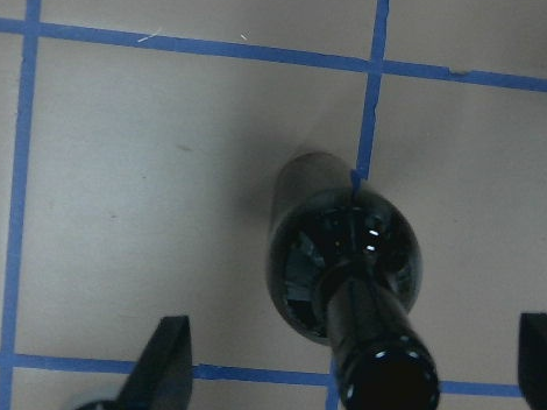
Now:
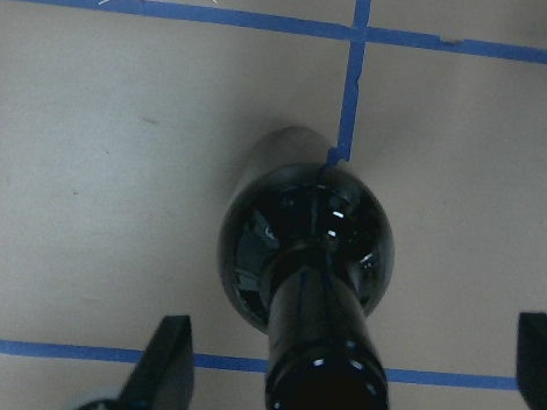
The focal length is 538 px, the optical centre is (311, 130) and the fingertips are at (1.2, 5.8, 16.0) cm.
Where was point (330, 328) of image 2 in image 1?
[384, 327]
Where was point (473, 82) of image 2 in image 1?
[479, 109]
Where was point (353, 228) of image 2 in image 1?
[388, 244]
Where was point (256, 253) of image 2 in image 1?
[305, 268]
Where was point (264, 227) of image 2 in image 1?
[309, 246]
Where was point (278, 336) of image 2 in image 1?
[342, 336]
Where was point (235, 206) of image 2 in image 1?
[281, 229]
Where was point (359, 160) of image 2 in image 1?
[377, 181]
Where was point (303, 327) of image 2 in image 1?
[361, 328]
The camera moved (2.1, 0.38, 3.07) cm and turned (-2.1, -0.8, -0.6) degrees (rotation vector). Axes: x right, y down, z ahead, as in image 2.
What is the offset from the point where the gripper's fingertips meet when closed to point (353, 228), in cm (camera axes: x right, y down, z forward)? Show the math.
In image 1: (388, 244)
Lens distortion: small
Without the rotation = (388, 244) rotated by (2.1, 0.8, 0.6) degrees = (394, 225)
Shift in x = 394 - 353 = 41 px
Pixels from centre = 394 - 311 = 83 px
Depth = (focal length × move right - pixels from centre × move ahead) / shift = (538 × 2.1 - 83 × 3.07) / 41 = (1129.8 - 254.81) / 41 = 874.99 / 41 = 21.3 cm
Right of the camera = (x - centre x) × depth / focal length = (353 - 311) × 21.3 / 538 = 1.7 cm
Down from the camera = (y - centre y) × depth / focal length = (228 - 130) × 21.3 / 538 = 3.9 cm
Offset = (right, down, depth) - fingertips = (1.7, 3.9, 21.3) - (1.2, 5.8, 16.0) = (0.5, -1.9, 5.3) cm
Is that point where the fingertips would close? no
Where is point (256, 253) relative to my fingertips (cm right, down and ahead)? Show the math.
In image 1: (305, 268)
Lens distortion: small
Without the rotation = (305, 268) rotated by (2.1, 0.8, 0.6) degrees = (311, 247)
Shift in x = 311 - 256 = 55 px
Pixels from centre = 311 - 311 = 0 px
Depth = (focal length × move right - pixels from centre × move ahead) / shift = (538 × 2.1 - 0 × 3.07) / 55 = (1129.8 - 0) / 55 = 1129.8 / 55 = 20.5 cm
Right of the camera = (x - centre x) × depth / focal length = (256 - 311) × 20.5 / 538 = -2.1 cm
Down from the camera = (y - centre y) × depth / focal length = (253 - 130) × 20.5 / 538 = 4.7 cm
Offset = (right, down, depth) - fingertips = (-2.1, 4.7, 20.5) - (1.2, 5.8, 16.0) = (-3.3, -1.1, 4.5) cm
Is that point where the fingertips would close? no
